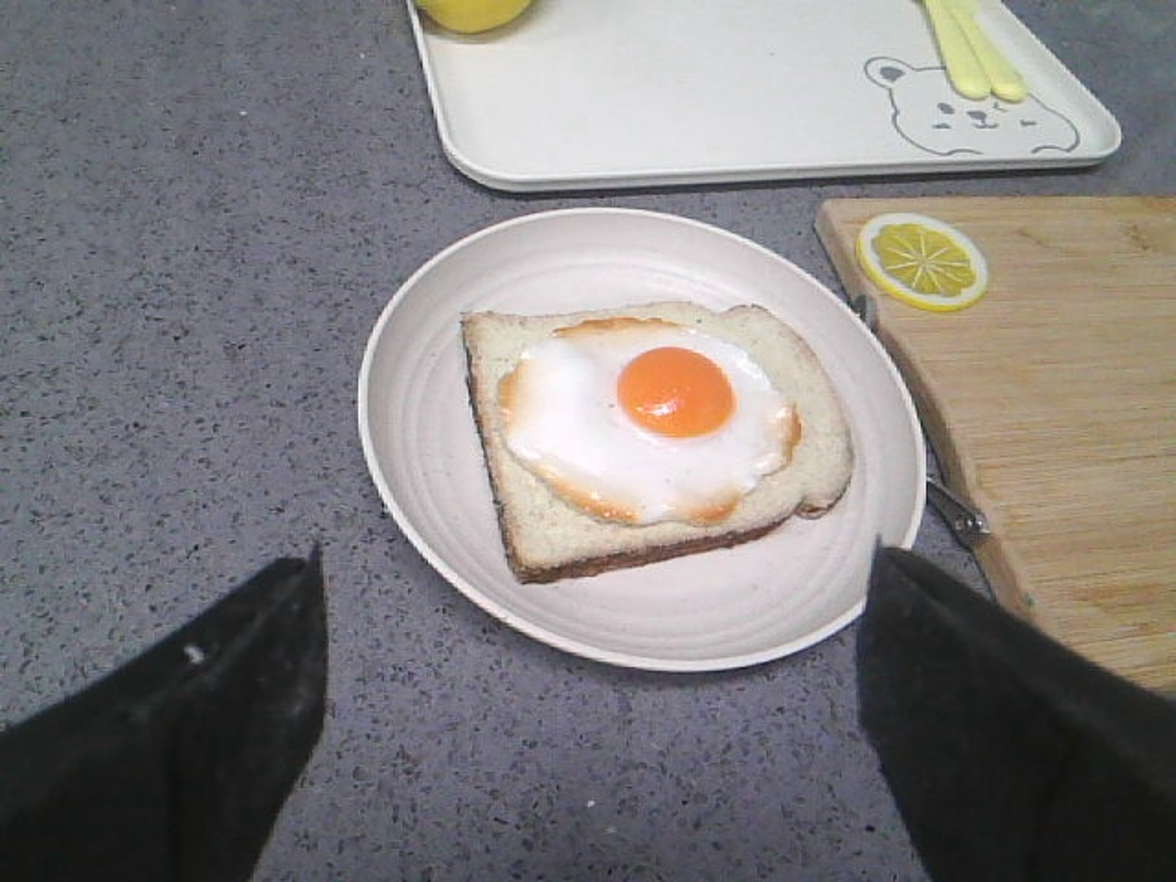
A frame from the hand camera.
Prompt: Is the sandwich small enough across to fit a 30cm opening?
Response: yes

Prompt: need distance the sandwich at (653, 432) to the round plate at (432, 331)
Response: I get 9.4cm.

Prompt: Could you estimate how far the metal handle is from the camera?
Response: Depth: 32.7cm.

